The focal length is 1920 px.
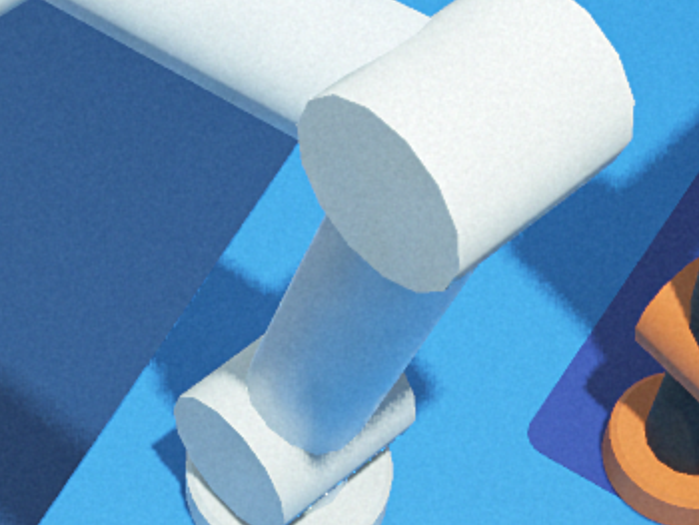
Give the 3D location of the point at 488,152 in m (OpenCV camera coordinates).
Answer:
(0.057, -0.045, 0.793)

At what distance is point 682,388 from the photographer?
3.833 ft

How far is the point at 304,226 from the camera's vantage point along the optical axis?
1.361 metres

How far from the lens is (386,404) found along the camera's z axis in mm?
1141

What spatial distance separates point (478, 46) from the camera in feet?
2.662

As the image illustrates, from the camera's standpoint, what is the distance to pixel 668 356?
1144 millimetres

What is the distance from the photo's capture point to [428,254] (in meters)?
0.818

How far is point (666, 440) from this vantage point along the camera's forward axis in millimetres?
1212

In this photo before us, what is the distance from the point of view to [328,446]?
1107 mm

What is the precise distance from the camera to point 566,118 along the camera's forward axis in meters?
0.816
